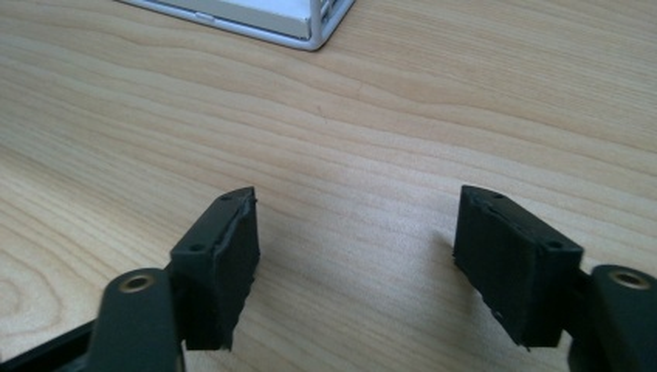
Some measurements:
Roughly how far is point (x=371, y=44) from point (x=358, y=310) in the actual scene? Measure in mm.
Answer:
Approximately 123 mm.
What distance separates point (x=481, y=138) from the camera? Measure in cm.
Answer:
Estimated at 13.2 cm.
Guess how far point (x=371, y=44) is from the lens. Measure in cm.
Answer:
Somewhere near 16.1 cm.
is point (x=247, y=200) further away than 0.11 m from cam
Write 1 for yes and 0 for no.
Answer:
0
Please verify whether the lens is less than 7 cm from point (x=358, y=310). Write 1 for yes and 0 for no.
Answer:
0
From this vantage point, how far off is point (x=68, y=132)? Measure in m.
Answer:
Its depth is about 0.134 m.
